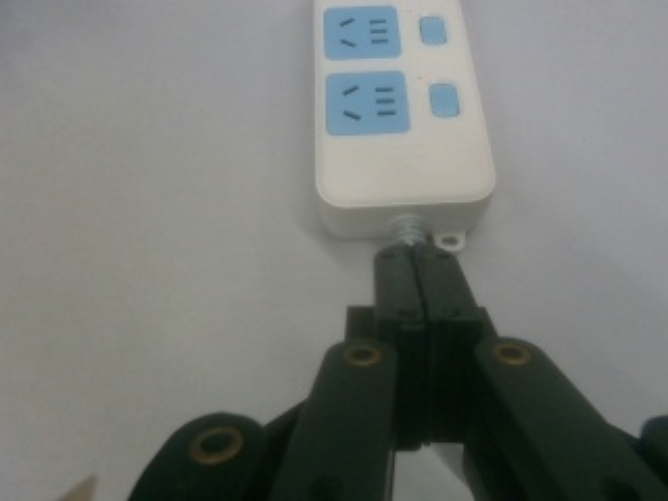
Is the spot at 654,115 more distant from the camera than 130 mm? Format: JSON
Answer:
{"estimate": true}
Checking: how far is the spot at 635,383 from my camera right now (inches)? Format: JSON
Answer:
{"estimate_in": 6.5}
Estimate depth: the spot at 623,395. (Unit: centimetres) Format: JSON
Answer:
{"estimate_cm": 16.3}
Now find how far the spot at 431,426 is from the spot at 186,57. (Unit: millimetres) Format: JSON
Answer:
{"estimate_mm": 231}
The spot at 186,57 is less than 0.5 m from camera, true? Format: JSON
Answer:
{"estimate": true}
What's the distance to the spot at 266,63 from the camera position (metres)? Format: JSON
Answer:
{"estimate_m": 0.240}
